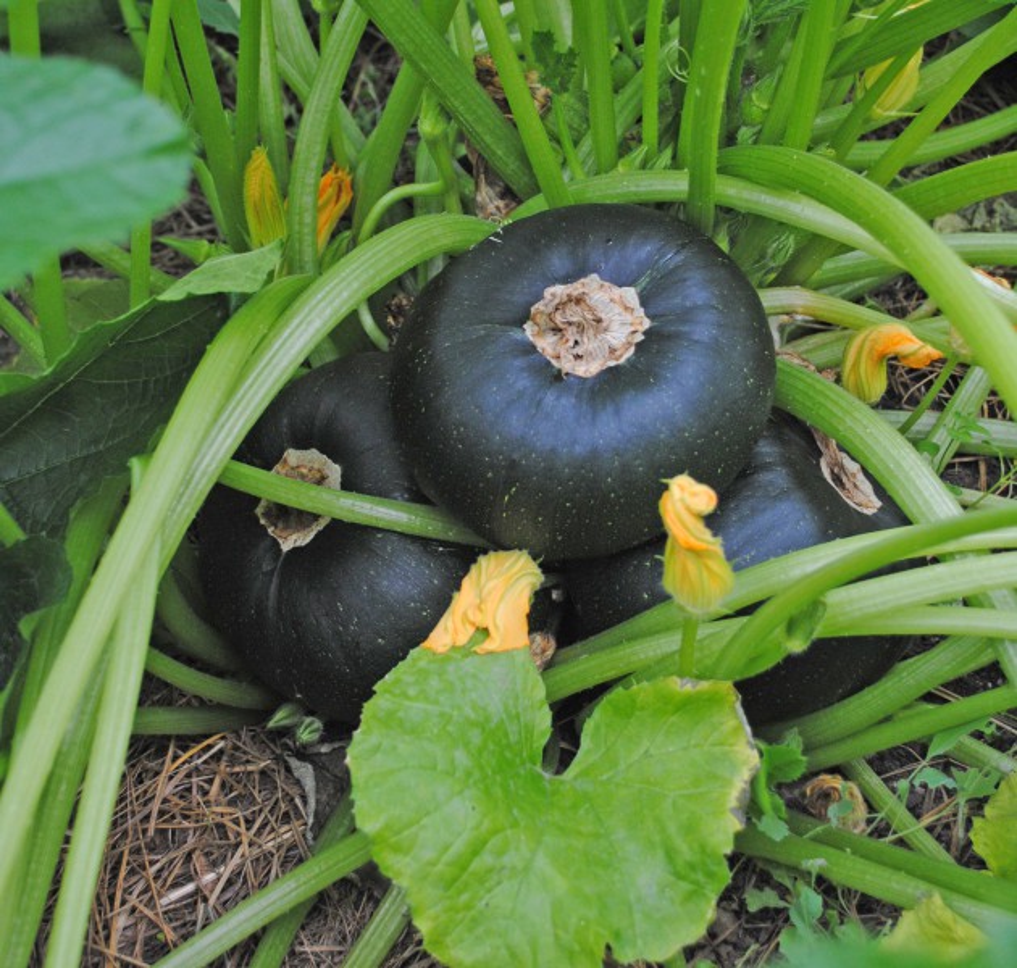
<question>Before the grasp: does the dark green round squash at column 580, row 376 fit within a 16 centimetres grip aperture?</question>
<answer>no</answer>
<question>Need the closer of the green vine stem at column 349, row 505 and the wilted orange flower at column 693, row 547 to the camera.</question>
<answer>the wilted orange flower</answer>
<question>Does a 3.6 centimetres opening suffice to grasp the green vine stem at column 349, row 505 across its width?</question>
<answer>yes</answer>
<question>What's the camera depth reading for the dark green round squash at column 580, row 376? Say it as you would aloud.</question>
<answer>ninety-seven centimetres</answer>
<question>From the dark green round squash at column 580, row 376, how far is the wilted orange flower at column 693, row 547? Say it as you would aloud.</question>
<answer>eighteen centimetres</answer>
